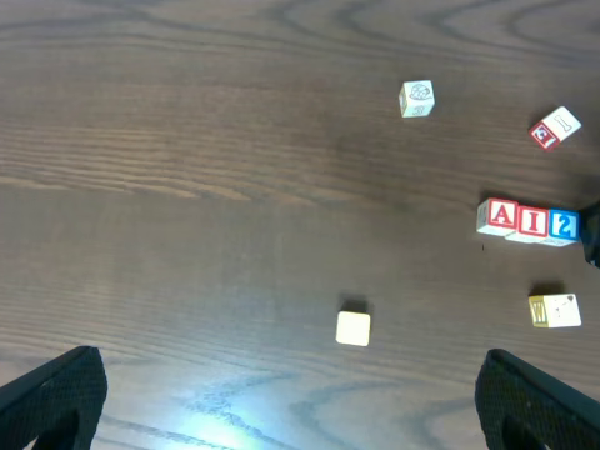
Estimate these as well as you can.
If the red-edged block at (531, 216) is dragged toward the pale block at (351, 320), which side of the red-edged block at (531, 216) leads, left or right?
left
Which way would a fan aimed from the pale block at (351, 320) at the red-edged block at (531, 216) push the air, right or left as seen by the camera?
right
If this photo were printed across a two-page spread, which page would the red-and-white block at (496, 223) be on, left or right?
right
